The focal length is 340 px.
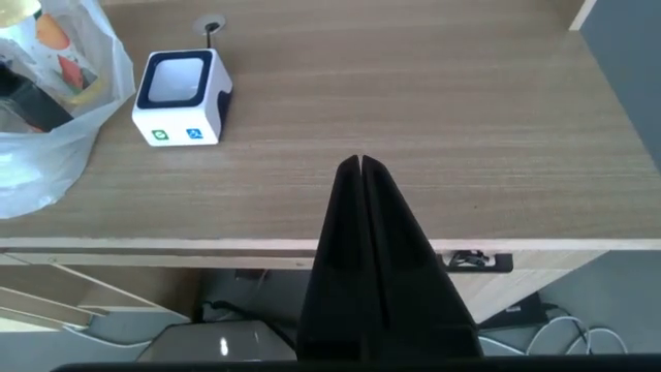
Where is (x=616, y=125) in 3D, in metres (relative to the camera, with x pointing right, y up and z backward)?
(0.363, 0.075, -0.427)

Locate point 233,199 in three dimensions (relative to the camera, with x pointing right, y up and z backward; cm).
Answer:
(-11.5, -1.9, -39.8)

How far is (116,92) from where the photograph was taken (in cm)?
49.1

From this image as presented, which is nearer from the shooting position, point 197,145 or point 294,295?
point 197,145

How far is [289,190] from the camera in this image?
0.40 meters

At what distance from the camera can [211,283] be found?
105.4 cm

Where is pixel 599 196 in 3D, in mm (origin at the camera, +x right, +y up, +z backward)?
(304, -14, -380)

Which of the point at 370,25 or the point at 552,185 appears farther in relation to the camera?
the point at 370,25

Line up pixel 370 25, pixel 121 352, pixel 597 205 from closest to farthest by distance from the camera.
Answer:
pixel 597 205
pixel 370 25
pixel 121 352

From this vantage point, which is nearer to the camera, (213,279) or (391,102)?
(391,102)

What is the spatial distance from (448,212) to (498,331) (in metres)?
0.84

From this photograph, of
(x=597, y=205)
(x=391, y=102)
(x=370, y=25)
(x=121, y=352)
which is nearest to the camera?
(x=597, y=205)

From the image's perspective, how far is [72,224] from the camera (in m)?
0.39

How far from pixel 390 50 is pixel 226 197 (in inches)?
13.40

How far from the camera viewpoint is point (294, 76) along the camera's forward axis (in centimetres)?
50.9

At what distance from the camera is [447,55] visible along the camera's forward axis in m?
0.52

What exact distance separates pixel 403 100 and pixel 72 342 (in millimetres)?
1185

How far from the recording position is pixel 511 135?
42.7 centimetres

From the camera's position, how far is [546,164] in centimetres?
40.4

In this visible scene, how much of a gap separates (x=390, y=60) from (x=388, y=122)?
12.9 cm

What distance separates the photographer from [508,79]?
1.571 feet

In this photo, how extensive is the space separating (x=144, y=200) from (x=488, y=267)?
44.1 centimetres

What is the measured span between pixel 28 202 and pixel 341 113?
395mm
